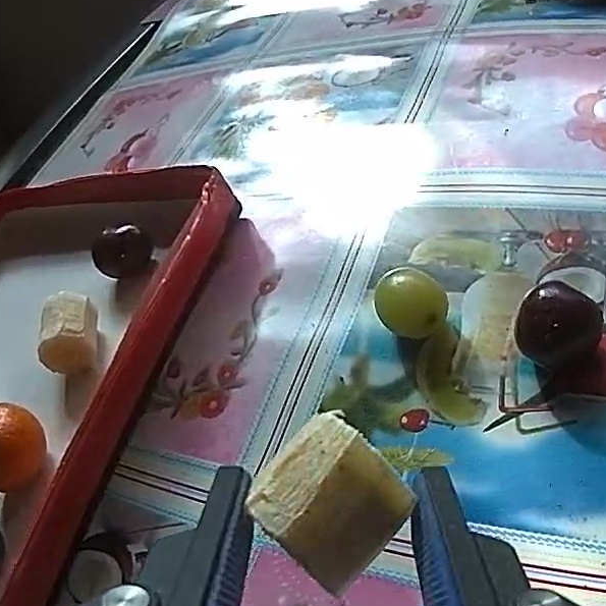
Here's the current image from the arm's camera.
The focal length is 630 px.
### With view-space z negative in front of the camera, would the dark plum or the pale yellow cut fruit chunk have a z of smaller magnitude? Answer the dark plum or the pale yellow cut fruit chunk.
the pale yellow cut fruit chunk

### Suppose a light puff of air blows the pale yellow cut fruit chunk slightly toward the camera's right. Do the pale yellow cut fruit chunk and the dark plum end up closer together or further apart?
closer together

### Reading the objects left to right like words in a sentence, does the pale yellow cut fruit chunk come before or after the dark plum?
before

